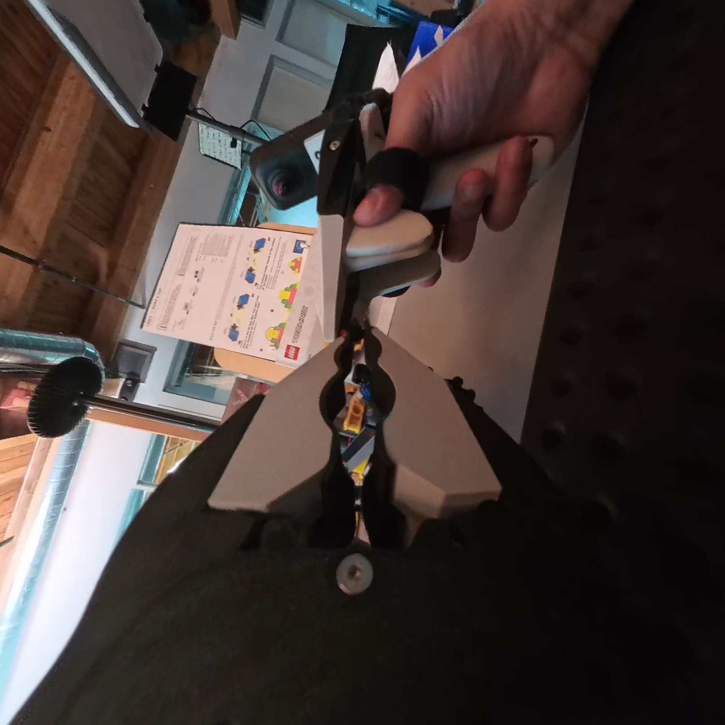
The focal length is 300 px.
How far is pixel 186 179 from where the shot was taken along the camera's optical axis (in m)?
3.81

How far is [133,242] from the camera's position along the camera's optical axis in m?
3.64

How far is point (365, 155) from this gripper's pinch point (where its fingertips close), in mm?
107

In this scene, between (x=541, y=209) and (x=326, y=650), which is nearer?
(x=326, y=650)

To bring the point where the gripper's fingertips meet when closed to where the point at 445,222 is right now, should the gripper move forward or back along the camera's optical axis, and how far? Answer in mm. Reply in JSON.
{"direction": "forward", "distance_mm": 28}

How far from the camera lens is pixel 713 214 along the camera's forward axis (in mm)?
92

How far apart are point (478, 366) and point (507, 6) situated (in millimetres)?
193

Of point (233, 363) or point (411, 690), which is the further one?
point (233, 363)

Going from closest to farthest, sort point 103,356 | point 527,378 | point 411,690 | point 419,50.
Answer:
1. point 411,690
2. point 527,378
3. point 419,50
4. point 103,356

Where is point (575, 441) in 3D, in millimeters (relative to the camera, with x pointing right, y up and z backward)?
(81, -30, -116)

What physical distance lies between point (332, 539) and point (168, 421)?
174.1cm

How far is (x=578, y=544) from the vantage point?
0.06 metres

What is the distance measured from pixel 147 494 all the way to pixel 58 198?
3.31 metres

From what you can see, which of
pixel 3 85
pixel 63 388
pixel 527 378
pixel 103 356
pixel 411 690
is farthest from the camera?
pixel 103 356

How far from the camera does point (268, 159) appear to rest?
0.22 metres

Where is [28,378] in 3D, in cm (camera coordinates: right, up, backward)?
(-267.2, -12.9, -243.7)

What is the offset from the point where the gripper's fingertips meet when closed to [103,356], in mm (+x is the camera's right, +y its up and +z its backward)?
(-3000, 58, -3373)

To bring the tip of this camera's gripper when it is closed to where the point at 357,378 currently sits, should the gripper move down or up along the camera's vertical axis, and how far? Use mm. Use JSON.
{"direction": "down", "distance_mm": 22}

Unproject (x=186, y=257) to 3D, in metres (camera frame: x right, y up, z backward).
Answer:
(-0.425, 0.253, -0.734)

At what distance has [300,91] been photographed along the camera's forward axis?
4316 millimetres

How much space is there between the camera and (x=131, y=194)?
3648mm

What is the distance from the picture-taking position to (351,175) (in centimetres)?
15.8

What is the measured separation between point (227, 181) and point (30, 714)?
4.83 meters

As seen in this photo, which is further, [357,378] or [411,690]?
[357,378]

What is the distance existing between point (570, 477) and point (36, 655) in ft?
19.04

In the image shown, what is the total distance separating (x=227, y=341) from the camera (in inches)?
25.89
